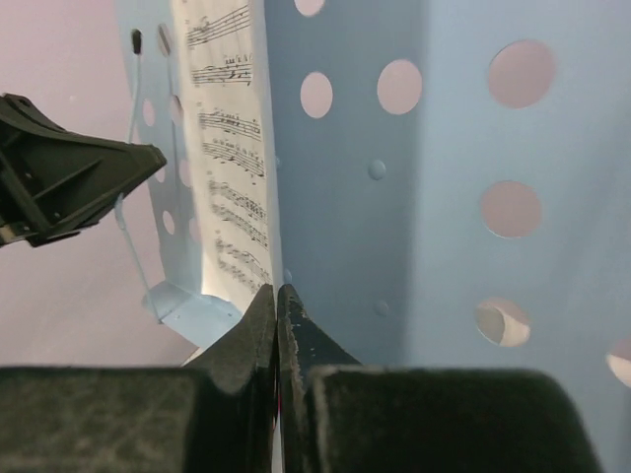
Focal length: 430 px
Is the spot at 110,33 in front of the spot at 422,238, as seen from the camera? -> No.
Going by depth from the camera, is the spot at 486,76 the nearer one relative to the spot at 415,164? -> Yes.
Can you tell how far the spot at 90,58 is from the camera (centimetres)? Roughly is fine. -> ~73 centimetres.
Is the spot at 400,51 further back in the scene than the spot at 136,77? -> No.
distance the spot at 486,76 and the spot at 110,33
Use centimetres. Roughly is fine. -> ~82 centimetres.
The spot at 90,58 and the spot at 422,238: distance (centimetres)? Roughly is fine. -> ~79 centimetres.
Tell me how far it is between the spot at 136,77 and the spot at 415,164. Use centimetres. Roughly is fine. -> ~24 centimetres.
